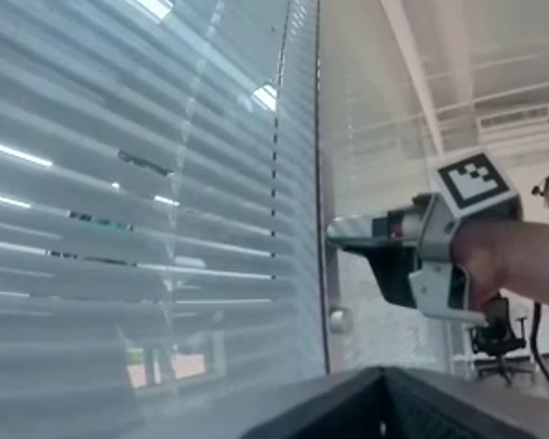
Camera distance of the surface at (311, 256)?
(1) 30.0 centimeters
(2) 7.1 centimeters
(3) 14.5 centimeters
1
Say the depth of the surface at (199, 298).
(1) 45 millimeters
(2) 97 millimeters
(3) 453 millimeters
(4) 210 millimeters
4
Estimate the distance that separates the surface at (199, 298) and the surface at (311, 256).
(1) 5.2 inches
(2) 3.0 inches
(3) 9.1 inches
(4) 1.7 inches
1
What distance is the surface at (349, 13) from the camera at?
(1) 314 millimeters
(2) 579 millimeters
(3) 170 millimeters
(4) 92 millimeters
2
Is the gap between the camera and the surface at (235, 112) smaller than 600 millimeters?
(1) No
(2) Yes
2
